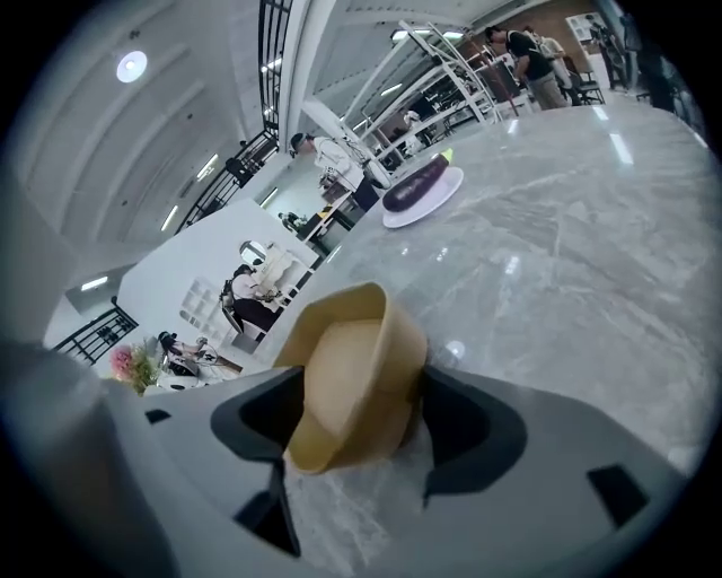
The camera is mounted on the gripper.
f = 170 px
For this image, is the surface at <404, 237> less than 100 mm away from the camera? No.
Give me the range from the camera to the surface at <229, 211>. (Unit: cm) 245.9
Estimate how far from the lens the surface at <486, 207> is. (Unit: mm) 140
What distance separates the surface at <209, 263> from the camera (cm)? 247.9
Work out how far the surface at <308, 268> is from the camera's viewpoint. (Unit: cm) 319.7
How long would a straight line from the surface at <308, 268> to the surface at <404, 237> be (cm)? 317.5
